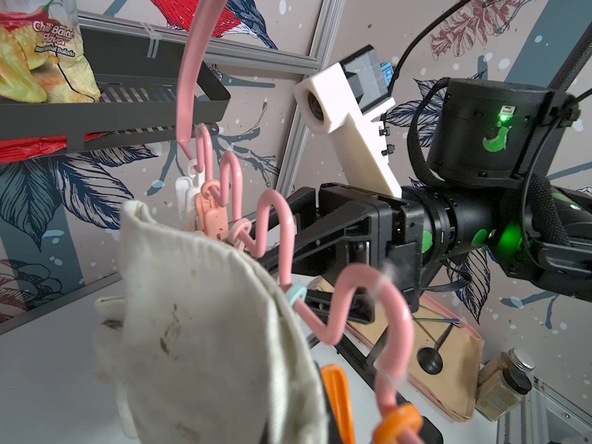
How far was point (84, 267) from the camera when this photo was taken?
21.51 inches

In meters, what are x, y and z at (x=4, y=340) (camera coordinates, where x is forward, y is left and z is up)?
(0.430, 0.443, -0.168)

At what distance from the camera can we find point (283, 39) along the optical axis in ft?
2.15

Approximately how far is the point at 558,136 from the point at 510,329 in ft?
2.18

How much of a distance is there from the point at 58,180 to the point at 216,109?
291 mm

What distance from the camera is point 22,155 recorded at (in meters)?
0.26

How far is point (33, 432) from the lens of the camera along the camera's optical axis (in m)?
0.36

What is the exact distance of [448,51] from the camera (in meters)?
0.58

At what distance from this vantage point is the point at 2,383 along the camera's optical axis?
39.0 centimetres

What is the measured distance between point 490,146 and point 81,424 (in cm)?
54.8

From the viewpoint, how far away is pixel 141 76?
0.41 meters

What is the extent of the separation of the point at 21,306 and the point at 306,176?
2.304 feet

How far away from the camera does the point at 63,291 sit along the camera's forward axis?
529 mm

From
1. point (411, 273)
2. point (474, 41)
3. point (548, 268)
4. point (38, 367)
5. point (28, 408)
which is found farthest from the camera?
point (474, 41)

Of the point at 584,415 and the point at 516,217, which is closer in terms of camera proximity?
the point at 516,217

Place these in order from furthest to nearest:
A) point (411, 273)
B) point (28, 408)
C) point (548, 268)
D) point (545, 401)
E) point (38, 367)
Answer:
point (545, 401) > point (38, 367) > point (28, 408) > point (548, 268) > point (411, 273)

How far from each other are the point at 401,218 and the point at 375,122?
66 millimetres

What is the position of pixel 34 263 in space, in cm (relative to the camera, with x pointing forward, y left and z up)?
(47.6, 44.4, -6.6)

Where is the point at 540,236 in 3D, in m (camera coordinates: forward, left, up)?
(0.193, -0.167, -0.009)

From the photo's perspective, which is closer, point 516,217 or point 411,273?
point 411,273

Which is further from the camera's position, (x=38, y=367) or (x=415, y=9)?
(x=415, y=9)

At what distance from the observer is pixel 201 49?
0.373 feet

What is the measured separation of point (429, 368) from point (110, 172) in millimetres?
726
